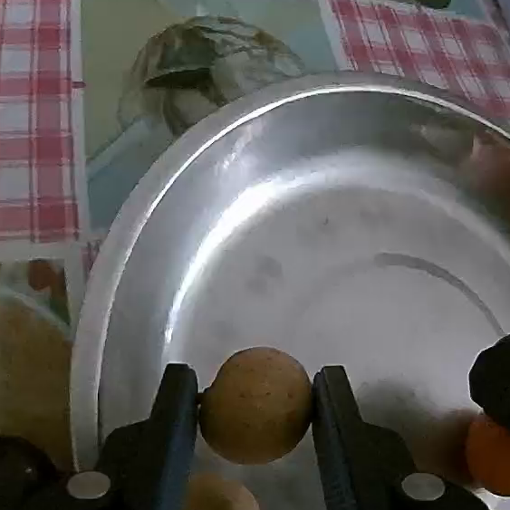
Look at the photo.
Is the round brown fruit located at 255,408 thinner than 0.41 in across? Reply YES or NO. NO
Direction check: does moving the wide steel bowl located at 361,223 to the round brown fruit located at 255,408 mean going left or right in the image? left
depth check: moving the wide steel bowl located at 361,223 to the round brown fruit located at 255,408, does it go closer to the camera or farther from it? closer
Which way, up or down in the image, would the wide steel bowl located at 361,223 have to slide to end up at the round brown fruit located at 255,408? down
